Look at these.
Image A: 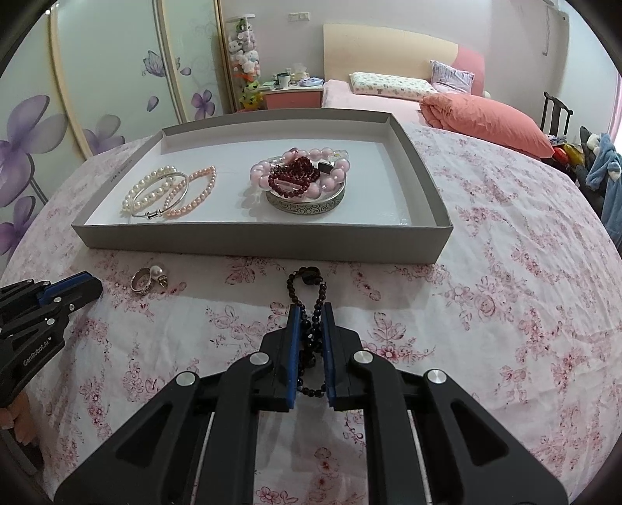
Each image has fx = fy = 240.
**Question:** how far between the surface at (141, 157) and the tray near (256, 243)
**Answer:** Around 253 mm.

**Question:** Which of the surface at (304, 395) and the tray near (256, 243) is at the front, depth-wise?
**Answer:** The surface at (304, 395) is closer.

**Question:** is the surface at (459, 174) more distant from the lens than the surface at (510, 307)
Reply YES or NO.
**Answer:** YES

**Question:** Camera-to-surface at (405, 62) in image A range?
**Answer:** The surface at (405, 62) in image A sits about 1418 mm away.

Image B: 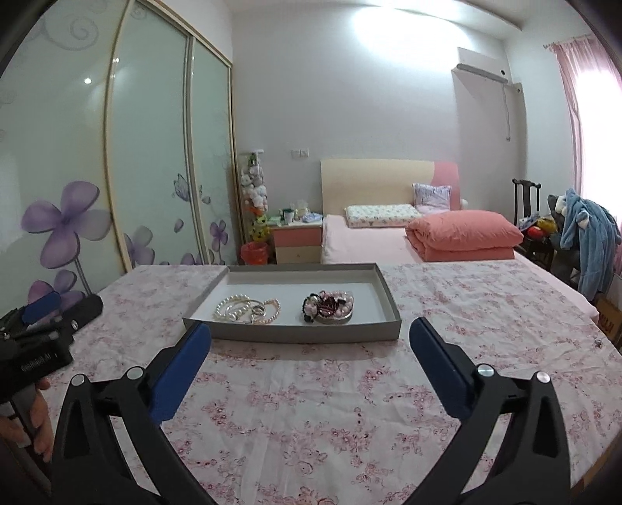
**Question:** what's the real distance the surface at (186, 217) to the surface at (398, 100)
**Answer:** Best guess: 2243 mm.

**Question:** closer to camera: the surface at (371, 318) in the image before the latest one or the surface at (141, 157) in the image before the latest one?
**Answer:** the surface at (371, 318) in the image before the latest one

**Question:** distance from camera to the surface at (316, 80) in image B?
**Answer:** That's 1982 mm.

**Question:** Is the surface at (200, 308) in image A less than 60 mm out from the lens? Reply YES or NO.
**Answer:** NO

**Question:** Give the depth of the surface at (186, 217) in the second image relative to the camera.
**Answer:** 1516 mm from the camera.

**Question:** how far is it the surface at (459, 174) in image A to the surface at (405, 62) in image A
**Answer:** Estimated: 2027 mm.

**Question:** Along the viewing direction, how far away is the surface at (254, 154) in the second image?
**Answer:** Maybe 2120 mm.

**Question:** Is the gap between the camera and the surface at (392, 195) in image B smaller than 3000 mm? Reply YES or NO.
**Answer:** YES

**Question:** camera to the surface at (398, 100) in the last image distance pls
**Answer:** I'd say 1986 mm.

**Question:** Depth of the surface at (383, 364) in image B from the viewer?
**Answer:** Its depth is about 269 mm.

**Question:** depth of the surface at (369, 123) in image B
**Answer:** Depth: 2098 mm.

